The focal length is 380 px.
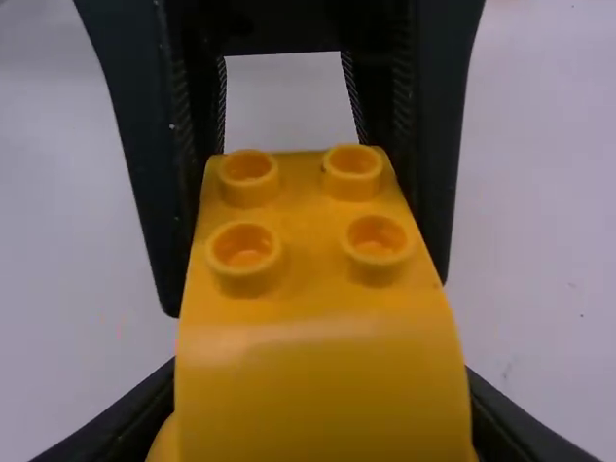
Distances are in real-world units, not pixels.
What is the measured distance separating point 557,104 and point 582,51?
3.48 inches

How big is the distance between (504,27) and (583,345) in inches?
10.53

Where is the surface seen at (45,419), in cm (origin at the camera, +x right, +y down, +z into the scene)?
(-6.7, 4.8, 9.7)

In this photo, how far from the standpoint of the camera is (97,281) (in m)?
0.126

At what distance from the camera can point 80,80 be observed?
22.7 cm

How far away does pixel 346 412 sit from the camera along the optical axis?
45 millimetres

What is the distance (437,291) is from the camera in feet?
0.177

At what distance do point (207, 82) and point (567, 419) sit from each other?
0.125 m

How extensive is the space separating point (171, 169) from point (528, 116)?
0.670 ft

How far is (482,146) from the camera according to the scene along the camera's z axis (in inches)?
7.09

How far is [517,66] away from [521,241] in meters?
0.159

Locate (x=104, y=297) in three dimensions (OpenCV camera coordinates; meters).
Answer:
(-0.066, 0.021, 0.122)

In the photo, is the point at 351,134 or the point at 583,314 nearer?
the point at 583,314

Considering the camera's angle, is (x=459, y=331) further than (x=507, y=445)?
Yes

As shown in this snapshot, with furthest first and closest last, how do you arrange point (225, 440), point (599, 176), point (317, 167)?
point (599, 176), point (317, 167), point (225, 440)

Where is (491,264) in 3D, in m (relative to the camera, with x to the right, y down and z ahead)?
(0.064, 0.011, 0.131)

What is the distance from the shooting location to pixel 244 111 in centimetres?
20.1

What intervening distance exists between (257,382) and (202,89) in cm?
7.1

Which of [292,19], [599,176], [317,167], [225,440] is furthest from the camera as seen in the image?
[599,176]

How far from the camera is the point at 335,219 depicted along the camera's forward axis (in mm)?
65

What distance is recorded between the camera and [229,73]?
23.3 centimetres

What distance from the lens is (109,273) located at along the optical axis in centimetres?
12.9
